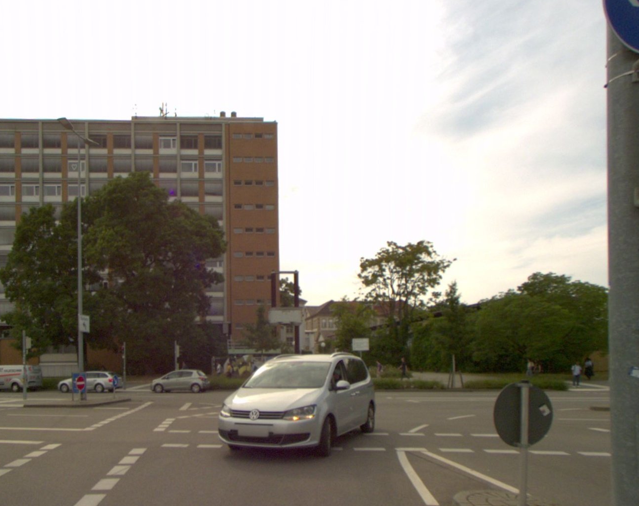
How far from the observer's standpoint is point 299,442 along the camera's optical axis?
21.2ft

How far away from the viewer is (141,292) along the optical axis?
3709 centimetres

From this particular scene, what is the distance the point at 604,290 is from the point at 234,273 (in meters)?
45.9

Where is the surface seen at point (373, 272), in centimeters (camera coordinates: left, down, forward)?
(-682, 306, 6635)

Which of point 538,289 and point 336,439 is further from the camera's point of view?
point 538,289

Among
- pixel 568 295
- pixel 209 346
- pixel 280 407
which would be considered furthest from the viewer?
pixel 209 346

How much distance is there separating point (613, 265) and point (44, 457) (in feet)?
27.2

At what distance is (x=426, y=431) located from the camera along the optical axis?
34.3ft

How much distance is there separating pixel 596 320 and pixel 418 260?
29.4 meters

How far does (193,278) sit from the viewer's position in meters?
42.9

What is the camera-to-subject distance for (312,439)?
6.56 m

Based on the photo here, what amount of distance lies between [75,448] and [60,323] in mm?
33964

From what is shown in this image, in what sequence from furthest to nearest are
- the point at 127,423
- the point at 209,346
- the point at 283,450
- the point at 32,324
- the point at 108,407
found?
the point at 209,346 > the point at 32,324 > the point at 108,407 > the point at 127,423 > the point at 283,450

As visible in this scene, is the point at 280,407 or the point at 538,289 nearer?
the point at 280,407

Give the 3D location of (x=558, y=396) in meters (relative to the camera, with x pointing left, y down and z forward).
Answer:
(-11.78, 7.34, 24.50)

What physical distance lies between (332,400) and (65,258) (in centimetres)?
3535

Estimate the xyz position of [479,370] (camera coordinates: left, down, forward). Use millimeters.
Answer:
(-15267, 11629, 46652)

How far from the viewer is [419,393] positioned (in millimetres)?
26433

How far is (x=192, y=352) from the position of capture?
149 feet

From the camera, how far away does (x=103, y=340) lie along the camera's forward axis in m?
35.7

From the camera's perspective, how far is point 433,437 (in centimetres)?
956

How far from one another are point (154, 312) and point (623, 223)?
40.3 meters
